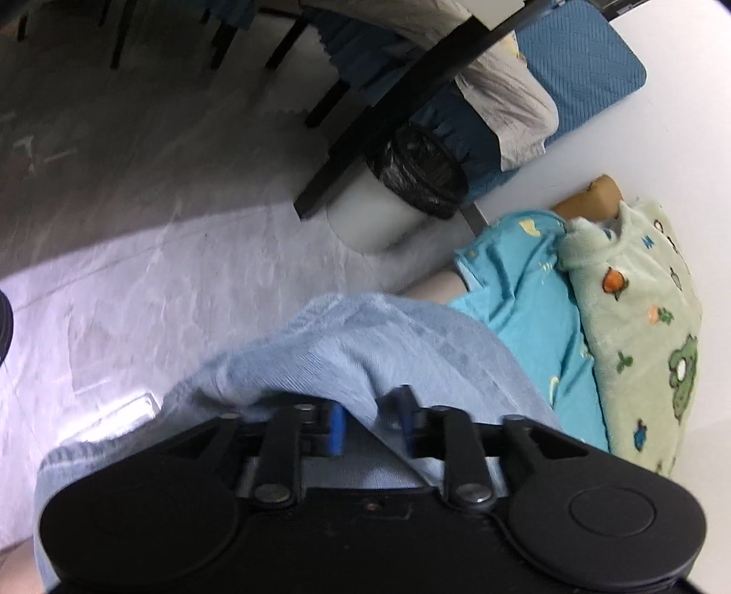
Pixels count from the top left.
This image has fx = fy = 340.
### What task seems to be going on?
Handling clothes or fabric

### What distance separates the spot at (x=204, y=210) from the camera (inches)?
22.5 inches

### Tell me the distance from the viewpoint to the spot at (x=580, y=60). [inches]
24.4 inches

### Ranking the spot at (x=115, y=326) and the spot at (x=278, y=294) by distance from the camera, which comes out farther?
the spot at (x=278, y=294)

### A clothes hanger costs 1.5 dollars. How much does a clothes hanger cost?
A clothes hanger costs 1.5 dollars.

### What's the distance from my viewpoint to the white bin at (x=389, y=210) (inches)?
25.7 inches

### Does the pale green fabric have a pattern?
Yes, it does

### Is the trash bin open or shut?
The trash bin is open.

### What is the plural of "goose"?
Geese

